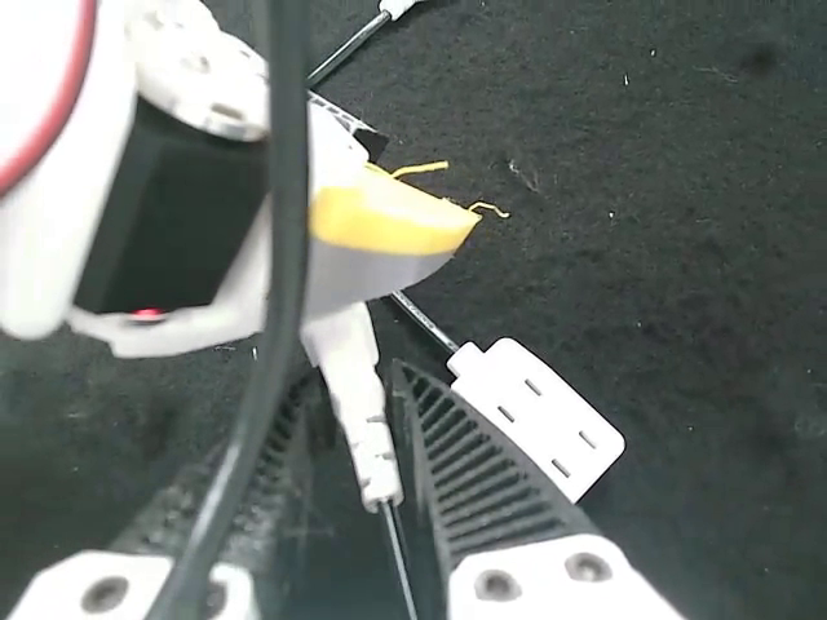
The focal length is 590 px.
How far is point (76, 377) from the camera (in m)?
0.20
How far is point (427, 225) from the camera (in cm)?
11.5
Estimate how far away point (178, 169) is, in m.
0.08
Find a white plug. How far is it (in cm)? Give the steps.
Pixel: (507, 381)
Edge pixels: (466, 343), (602, 473)
Apparent span = sqrt((602 - 466)^2 + (473 - 343)^2) = 188 px
Actual span: about 5.5 cm
Depth = focal length * actual span / apparent span = 590 * 5.5 / 188 = 17.3 cm
